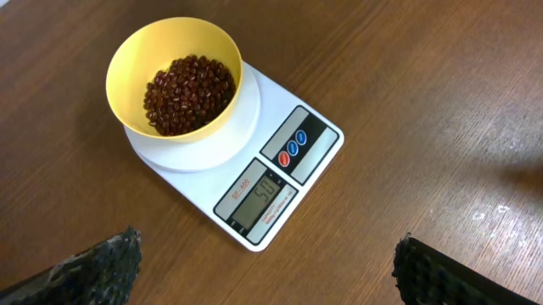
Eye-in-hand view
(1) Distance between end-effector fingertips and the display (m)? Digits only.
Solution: 0.176
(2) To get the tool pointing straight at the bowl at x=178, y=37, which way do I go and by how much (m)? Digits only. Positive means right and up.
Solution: [-0.091, 0.056]
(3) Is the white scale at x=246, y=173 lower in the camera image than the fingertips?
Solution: no
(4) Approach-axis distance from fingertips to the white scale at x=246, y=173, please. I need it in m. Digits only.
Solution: 0.167
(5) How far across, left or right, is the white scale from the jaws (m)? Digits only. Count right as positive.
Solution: -0.025
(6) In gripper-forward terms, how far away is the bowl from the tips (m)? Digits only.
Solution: 0.218
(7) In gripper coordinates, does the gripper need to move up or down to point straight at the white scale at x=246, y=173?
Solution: down
